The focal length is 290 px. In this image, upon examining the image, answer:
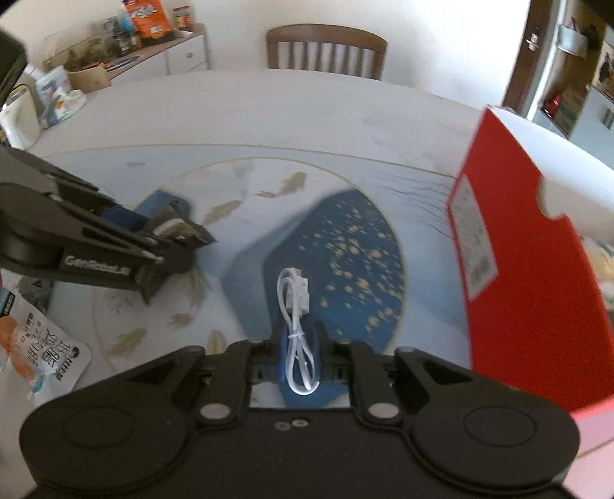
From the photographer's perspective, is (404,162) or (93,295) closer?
(93,295)

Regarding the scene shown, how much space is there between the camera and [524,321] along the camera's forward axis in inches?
4.48

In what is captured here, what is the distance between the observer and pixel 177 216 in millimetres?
191

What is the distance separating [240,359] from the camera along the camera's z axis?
8.1 centimetres

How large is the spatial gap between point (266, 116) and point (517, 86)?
3.088 m

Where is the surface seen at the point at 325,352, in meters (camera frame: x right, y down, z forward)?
(0.009, 0.032, 0.099)

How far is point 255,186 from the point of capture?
25.5 centimetres

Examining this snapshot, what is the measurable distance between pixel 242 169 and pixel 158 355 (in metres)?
0.191

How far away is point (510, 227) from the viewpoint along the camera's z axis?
0.452 feet

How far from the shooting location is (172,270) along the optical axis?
6.90 inches

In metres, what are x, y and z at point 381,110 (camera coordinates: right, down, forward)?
(0.116, -0.222, 0.363)

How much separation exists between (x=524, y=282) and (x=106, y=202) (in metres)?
0.261

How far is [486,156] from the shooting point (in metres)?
0.167

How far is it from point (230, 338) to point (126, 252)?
86 millimetres

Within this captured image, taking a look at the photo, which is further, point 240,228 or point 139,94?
point 139,94

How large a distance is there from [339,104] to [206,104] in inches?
7.90

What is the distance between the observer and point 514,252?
0.132 meters

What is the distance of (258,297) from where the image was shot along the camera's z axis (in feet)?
0.619

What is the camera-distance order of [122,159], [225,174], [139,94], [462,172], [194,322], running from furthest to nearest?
[139,94] → [122,159] → [225,174] → [462,172] → [194,322]

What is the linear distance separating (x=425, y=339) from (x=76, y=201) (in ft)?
0.817

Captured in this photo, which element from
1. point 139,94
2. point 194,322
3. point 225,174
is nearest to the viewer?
point 194,322

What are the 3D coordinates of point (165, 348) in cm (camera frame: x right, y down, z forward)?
(-8.8, 5.5, 16.4)

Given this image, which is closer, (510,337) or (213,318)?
(510,337)
